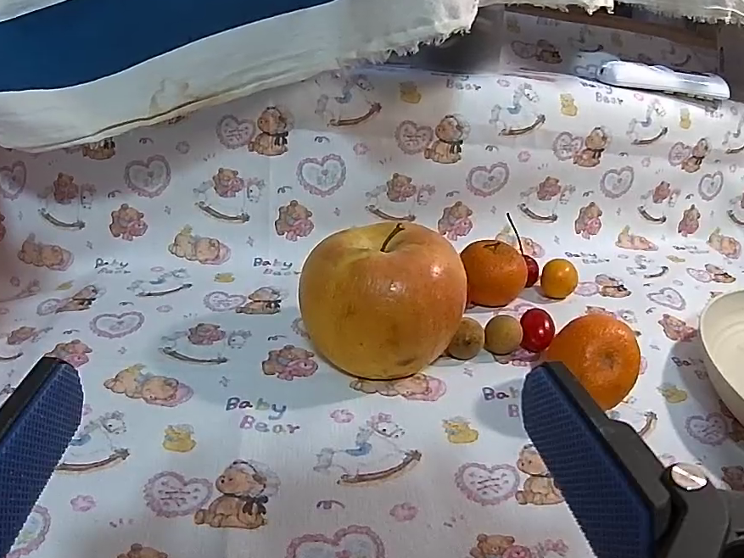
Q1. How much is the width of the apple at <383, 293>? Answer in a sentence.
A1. Edge to edge, the apple at <383, 293> spans 9 cm.

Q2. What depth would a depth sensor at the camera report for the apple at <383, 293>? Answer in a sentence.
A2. The depth of the apple at <383, 293> is 24 cm.

